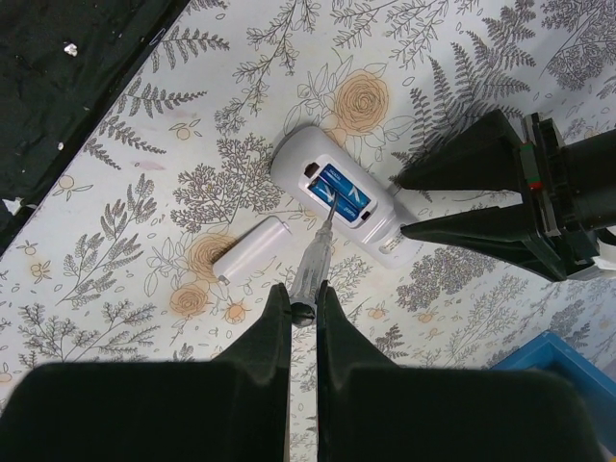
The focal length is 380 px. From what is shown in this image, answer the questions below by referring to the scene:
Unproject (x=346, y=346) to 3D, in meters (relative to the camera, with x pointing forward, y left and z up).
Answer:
(0.080, -0.008, -0.024)

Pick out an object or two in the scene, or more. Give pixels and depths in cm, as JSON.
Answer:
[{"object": "remote control", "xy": [346, 207], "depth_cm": 26.1}, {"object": "thin metal rod", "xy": [316, 252], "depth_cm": 15.7}]

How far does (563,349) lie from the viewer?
43.5cm

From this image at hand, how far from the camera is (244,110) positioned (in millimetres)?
230

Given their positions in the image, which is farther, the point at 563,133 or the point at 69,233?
the point at 563,133

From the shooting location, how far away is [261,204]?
26.4 cm

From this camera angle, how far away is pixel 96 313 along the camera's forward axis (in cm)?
26.5

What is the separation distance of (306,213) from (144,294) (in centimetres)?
13.0

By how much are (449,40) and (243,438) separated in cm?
27.4

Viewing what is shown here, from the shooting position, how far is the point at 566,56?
281 millimetres

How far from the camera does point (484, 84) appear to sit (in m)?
0.272

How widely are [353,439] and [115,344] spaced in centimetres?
29.4

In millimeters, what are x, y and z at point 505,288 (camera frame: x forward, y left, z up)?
(393, -207, -55)

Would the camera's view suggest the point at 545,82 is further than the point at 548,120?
Yes

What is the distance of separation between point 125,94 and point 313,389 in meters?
0.306

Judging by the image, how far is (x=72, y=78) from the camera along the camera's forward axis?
19.8 centimetres

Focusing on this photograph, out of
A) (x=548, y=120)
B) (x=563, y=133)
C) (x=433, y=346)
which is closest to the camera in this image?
(x=548, y=120)

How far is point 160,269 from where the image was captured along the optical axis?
0.866ft
